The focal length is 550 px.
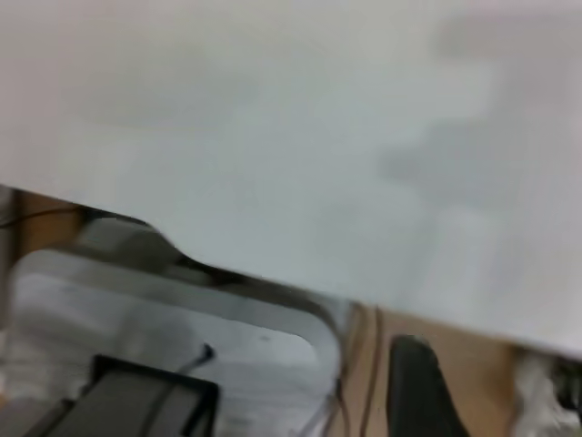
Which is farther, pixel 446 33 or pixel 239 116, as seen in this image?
pixel 239 116

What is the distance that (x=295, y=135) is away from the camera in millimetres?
409

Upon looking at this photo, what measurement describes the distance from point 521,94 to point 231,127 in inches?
8.01

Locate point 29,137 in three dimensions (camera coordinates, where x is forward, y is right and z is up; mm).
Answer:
(450, -207, 69)

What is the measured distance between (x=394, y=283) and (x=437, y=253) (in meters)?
0.04

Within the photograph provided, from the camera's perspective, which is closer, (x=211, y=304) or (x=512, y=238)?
(x=512, y=238)

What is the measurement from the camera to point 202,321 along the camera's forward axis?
55.8 cm

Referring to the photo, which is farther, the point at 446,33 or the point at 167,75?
the point at 167,75

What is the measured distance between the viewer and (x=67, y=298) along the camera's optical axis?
58.3cm

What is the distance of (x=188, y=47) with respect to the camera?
1.326 ft

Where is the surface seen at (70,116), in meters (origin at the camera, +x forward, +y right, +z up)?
(0.438, -0.169, 0.084)

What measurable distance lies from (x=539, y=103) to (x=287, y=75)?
0.17 m

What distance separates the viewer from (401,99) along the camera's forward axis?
388mm

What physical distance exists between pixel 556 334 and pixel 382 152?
193mm

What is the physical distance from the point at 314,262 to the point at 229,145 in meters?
0.11

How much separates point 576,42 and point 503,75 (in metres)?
0.05

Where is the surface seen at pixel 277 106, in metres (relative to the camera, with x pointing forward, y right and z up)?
(0.405, -0.006, 0.086)

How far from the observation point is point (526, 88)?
0.37 m

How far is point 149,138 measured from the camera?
431 millimetres

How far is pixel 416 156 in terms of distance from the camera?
398mm

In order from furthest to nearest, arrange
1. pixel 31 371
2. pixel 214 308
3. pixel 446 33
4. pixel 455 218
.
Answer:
1. pixel 31 371
2. pixel 214 308
3. pixel 455 218
4. pixel 446 33

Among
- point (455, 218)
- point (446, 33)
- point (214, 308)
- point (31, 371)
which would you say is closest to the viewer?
point (446, 33)

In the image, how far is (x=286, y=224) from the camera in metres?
0.43
